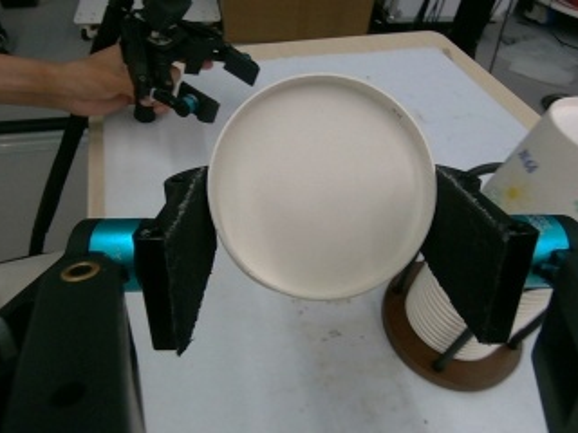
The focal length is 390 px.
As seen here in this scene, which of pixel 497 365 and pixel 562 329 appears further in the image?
pixel 497 365

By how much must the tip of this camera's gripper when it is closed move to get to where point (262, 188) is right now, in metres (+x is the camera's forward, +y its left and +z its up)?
(-0.013, 0.015, 0.013)

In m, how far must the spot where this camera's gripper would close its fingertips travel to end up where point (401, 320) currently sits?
0.213

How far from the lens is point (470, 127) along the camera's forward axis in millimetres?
491

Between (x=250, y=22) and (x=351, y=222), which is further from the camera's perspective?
(x=250, y=22)

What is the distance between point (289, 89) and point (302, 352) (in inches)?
9.11

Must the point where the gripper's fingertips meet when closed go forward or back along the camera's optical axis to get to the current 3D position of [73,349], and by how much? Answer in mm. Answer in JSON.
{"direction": "back", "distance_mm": 60}

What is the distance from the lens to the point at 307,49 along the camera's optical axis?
60.2cm

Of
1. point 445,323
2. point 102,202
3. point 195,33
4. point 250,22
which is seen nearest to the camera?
point 445,323

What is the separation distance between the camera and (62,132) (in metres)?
1.434

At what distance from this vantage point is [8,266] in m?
0.455

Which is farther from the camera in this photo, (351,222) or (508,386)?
(508,386)

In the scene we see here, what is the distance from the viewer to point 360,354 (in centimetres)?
29.0

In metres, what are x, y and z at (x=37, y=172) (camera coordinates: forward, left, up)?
(1.304, 0.845, 0.149)

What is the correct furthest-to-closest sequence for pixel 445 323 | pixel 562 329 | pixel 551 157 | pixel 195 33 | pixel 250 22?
pixel 250 22, pixel 195 33, pixel 445 323, pixel 551 157, pixel 562 329

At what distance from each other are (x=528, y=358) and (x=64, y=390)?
336 mm

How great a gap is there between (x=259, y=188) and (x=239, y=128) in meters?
0.016

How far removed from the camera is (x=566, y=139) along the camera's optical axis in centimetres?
16.8

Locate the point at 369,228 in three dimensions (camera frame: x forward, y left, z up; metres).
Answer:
(0.099, -0.020, -0.003)

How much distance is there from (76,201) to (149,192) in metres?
0.937

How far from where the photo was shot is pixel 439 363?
268 mm

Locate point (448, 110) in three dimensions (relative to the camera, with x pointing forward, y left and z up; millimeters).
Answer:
(512, -209, 138)

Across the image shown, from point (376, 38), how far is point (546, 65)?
2.057 m

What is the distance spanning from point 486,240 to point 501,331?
1.9 cm

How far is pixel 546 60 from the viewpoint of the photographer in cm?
220.2

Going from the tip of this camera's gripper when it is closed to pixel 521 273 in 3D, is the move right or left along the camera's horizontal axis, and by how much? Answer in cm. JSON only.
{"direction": "right", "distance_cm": 3.6}

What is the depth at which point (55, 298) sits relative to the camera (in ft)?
0.200
